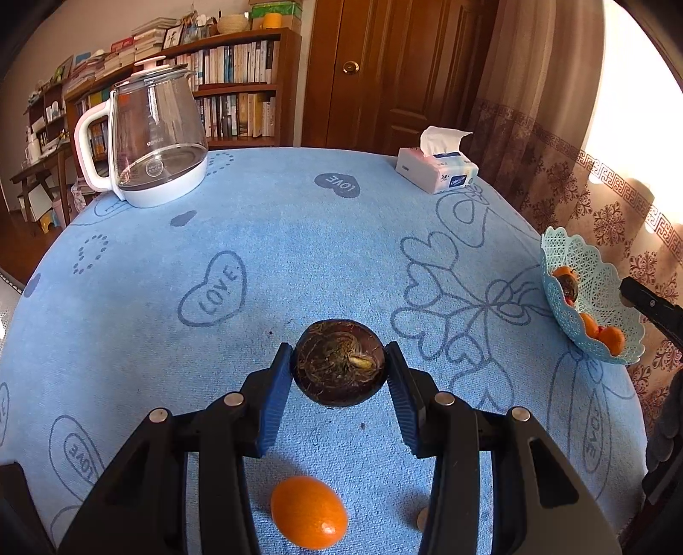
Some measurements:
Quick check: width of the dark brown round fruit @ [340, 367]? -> 4.1 centimetres
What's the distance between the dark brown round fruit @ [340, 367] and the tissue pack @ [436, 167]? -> 35.8 centimetres
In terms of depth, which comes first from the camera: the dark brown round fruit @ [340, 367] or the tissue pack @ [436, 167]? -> The dark brown round fruit
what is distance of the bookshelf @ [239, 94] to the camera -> 89.0 centimetres
